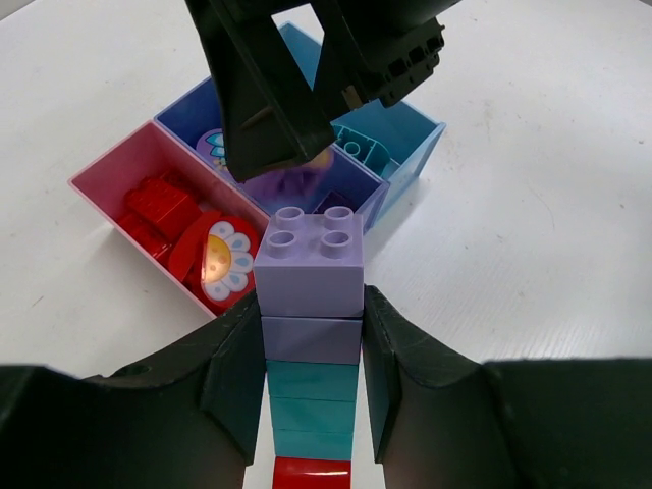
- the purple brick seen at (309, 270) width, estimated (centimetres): 3.1
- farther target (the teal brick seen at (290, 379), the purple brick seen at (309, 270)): teal brick
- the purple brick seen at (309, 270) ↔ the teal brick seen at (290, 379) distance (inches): 1.8
